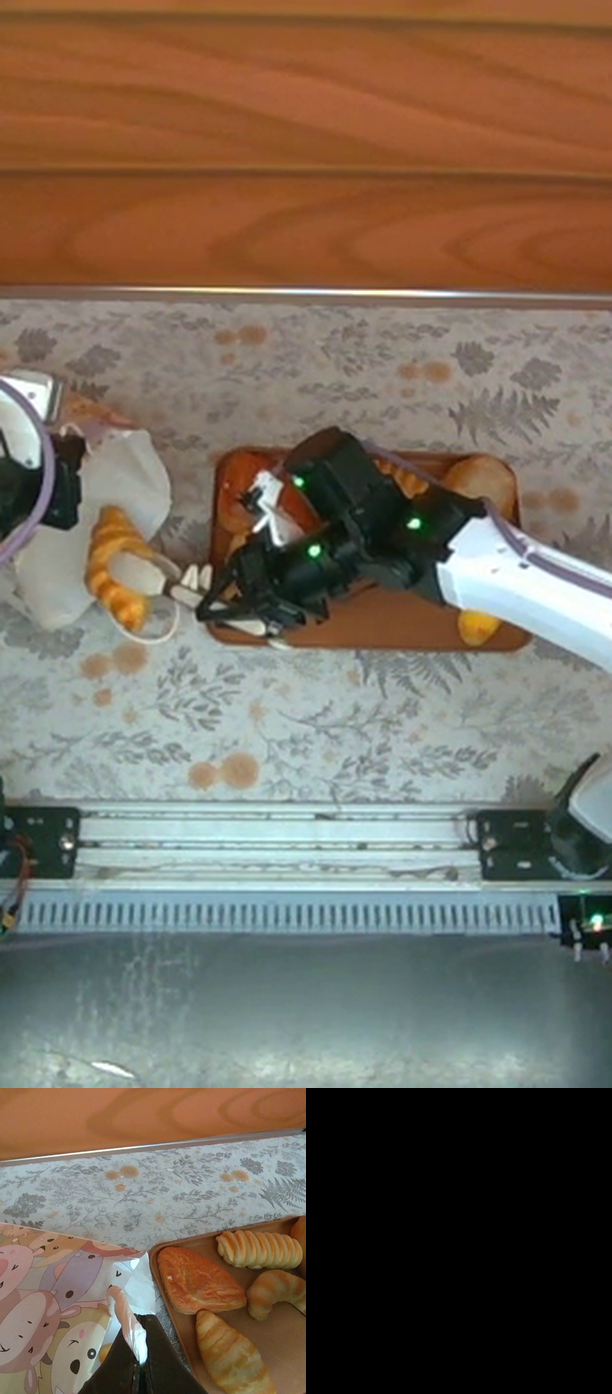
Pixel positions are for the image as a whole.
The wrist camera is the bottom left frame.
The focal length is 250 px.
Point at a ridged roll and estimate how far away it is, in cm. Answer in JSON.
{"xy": [258, 1249], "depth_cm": 40.3}
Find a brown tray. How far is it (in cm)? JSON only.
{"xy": [305, 1343], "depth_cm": 36.4}
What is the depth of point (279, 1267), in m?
0.42
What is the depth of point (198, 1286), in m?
0.35
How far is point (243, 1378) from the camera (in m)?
0.29
